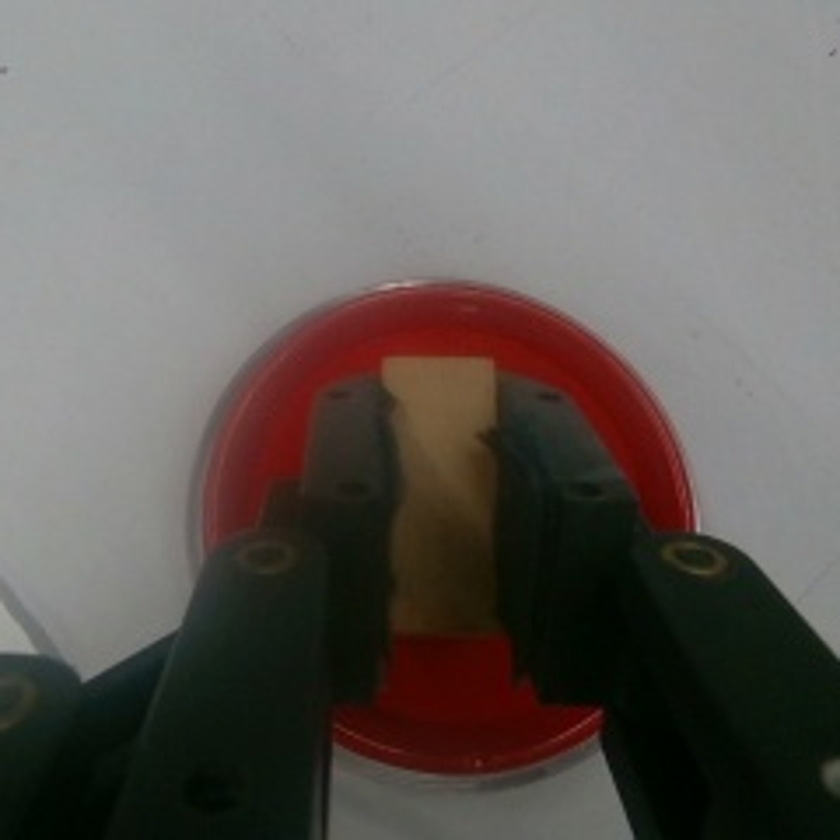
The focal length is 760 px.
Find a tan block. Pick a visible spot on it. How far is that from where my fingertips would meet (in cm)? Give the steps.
Where the fingertips would meet: at (433, 464), depth ≈ 11.2 cm
Tan block: at (439, 491), depth ≈ 9.6 cm
Forward = object depth - fingertip depth = 9.6 - 11.2 = -1.6 cm
Right of the fingertips ≈ -0.1 cm
Down from the fingertips ≈ 0.3 cm
Straight-line distance = √(forward² + right² + down²) = √((-1.6)² + (-0.1)² + 0.3²) = 1.6 cm
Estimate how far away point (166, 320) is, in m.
0.14
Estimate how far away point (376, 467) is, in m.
0.08
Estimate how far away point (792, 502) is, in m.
0.14
